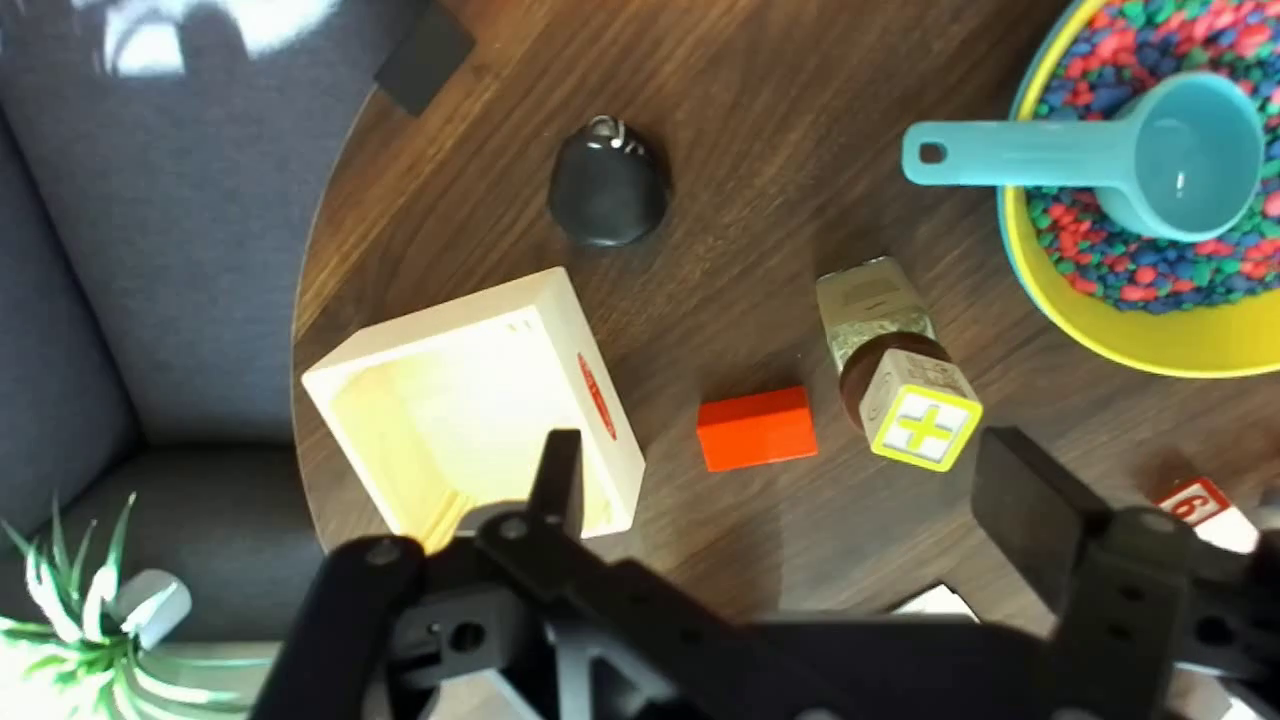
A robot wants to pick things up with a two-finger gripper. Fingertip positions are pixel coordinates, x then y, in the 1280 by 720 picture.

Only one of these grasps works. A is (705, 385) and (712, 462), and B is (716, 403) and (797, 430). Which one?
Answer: A

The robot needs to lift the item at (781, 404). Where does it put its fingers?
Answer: [[733, 362], [777, 469]]

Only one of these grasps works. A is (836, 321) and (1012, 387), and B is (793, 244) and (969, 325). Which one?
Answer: A

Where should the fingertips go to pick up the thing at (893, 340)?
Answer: [[828, 409], [989, 357]]

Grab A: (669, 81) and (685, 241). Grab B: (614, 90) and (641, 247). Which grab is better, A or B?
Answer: B

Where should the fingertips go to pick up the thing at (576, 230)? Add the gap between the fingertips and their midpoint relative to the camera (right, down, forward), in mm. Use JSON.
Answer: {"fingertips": [[550, 125], [675, 236]], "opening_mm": 78, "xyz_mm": [-14, -87, 349]}

